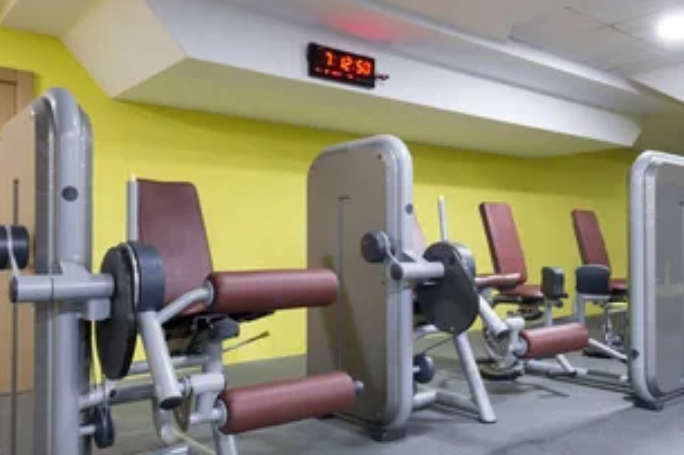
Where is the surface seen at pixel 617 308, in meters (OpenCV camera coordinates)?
(3.30, 0.96, 7.58)

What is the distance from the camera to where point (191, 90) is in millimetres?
4558

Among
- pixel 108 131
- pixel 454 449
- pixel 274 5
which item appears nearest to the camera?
pixel 454 449

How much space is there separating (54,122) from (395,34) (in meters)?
2.85

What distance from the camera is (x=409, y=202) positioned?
3.16m

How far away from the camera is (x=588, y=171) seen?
9.05 meters

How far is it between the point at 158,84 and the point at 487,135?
3.29 meters

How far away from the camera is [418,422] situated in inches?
144

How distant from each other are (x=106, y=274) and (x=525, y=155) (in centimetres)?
638

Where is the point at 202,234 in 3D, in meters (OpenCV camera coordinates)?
(-0.70, 0.03, 3.48)

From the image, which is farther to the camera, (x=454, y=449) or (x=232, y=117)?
(x=232, y=117)

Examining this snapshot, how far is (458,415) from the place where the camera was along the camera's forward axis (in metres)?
3.76

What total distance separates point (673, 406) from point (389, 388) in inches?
73.6

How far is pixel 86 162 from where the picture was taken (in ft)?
7.68

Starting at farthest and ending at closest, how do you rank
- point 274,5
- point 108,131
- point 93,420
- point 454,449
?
1. point 108,131
2. point 274,5
3. point 454,449
4. point 93,420

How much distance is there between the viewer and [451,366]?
5.17 metres

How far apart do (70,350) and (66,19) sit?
9.00ft

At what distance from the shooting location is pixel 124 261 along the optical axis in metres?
2.22

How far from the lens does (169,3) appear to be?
379 centimetres

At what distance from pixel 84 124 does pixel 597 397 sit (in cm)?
336

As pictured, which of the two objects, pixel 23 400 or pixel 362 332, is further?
pixel 362 332

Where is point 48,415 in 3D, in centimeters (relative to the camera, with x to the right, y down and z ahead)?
(-94, 61, 229)

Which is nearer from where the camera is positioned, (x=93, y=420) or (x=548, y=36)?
(x=93, y=420)
